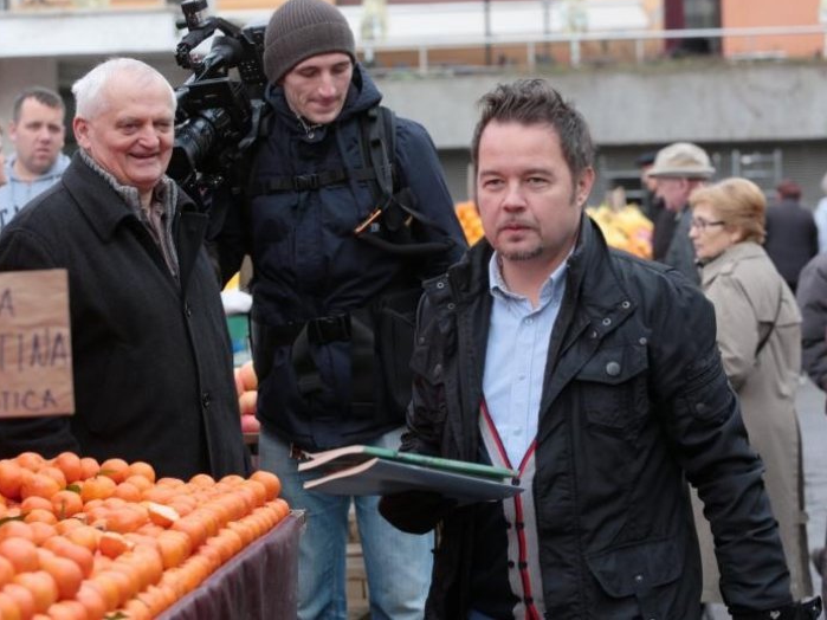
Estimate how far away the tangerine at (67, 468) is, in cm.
445.3
